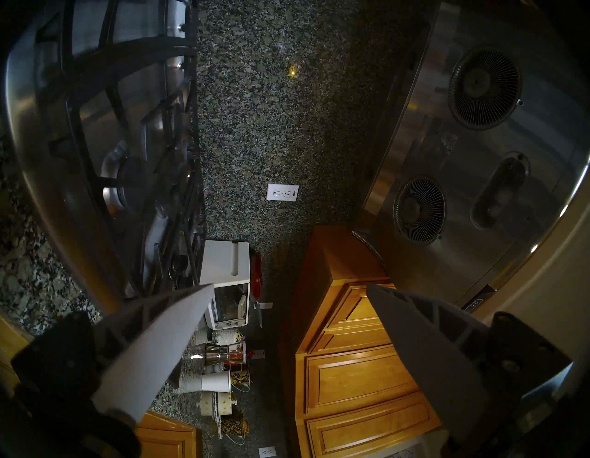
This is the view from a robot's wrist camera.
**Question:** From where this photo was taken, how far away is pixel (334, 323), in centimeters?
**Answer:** 95.4 centimeters

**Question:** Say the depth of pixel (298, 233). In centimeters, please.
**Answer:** 95.9 centimeters

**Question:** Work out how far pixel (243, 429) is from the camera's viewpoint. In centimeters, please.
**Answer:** 121.4 centimeters

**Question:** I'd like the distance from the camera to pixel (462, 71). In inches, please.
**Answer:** 18.0 inches

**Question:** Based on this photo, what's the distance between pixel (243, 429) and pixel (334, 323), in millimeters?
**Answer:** 1013 millimeters

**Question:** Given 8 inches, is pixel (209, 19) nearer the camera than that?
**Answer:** No

